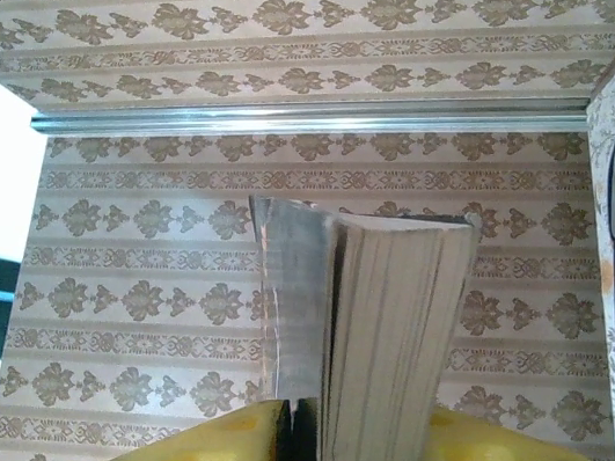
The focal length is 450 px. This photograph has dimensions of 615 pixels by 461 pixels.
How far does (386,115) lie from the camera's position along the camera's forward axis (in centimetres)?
74.5

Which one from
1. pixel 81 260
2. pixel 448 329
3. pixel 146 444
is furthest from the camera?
pixel 81 260

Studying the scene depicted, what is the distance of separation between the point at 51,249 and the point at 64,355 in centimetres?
18.6

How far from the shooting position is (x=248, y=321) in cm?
72.3

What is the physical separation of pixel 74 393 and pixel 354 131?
0.631 metres

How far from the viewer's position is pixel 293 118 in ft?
2.549

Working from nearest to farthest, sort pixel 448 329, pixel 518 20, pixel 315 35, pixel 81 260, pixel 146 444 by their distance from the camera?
pixel 448 329
pixel 518 20
pixel 315 35
pixel 146 444
pixel 81 260

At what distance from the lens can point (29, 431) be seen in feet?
2.409

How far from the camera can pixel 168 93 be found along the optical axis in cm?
76.7

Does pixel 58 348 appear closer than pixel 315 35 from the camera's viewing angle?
No

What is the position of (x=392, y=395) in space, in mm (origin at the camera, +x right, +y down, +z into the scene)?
(12, 23, 61)

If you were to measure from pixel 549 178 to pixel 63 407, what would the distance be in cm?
86.4

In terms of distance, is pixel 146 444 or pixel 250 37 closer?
pixel 250 37

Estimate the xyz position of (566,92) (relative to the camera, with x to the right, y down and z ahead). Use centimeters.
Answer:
(40.1, -21.4, 68.0)

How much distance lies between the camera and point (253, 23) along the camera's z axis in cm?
59.5

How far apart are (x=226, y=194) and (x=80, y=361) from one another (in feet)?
1.198

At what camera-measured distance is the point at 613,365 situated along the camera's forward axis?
551 mm

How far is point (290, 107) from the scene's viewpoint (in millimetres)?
773

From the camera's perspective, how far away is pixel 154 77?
2.370 ft

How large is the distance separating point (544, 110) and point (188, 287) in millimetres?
640

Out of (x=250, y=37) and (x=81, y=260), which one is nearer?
(x=250, y=37)

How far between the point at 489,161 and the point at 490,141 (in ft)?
0.115

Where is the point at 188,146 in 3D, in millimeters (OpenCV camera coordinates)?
(-211, -149, 820)
